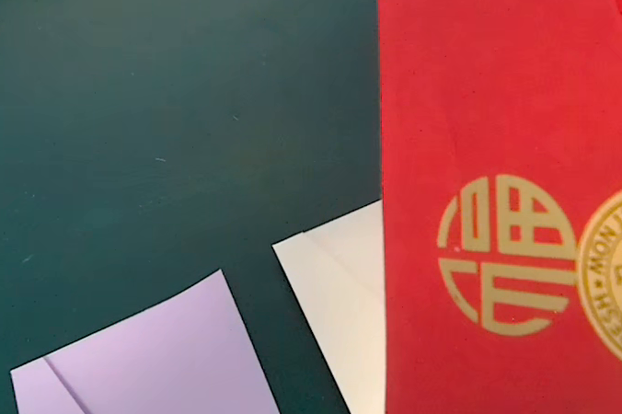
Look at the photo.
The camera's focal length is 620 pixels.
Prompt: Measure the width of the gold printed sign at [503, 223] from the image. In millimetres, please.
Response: 20 millimetres

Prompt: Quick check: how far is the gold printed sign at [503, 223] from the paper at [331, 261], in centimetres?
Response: 22.1 centimetres

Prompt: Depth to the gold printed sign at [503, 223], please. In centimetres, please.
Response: 9.9 centimetres

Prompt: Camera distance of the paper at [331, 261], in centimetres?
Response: 31.4 centimetres

